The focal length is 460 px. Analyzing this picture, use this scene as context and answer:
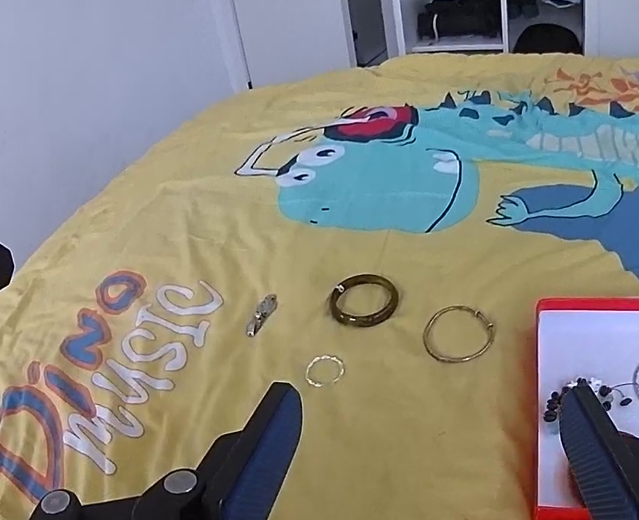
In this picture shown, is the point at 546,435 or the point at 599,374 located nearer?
the point at 546,435

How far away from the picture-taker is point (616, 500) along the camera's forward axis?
6.5 cm

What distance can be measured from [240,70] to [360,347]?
235.9 centimetres

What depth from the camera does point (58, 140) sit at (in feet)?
5.189

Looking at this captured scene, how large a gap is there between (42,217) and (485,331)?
1.705m

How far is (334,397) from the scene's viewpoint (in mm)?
415

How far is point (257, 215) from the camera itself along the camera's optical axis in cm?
71.0

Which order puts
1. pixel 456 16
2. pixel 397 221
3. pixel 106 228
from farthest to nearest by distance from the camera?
pixel 456 16 → pixel 106 228 → pixel 397 221

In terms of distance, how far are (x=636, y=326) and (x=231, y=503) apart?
428 millimetres

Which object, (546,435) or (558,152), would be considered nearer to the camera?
(546,435)

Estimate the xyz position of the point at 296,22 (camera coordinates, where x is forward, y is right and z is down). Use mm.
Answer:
(1972, -159, -1107)

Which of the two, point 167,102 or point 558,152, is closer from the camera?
point 558,152

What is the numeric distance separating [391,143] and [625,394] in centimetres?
60.1

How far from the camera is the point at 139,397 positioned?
1.521ft

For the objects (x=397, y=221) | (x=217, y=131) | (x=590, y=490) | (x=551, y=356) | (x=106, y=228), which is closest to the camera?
(x=590, y=490)

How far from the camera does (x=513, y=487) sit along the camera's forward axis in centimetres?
29.4

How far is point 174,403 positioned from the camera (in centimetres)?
45.2

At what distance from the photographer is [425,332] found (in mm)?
451

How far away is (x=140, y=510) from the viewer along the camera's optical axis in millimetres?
73

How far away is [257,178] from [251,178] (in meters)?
0.018

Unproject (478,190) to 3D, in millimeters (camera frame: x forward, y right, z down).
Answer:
(623, 224, -100)

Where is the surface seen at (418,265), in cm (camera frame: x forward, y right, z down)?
(52.7, 11.5, 0.6)

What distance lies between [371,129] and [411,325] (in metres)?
0.518
